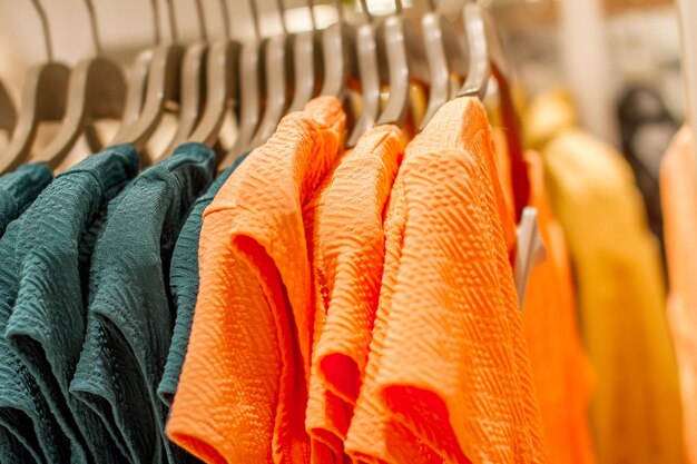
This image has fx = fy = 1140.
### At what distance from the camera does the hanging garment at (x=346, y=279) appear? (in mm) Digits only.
1069

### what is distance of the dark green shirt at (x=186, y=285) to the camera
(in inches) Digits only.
45.4

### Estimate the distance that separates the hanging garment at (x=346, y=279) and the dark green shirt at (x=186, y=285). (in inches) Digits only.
7.2

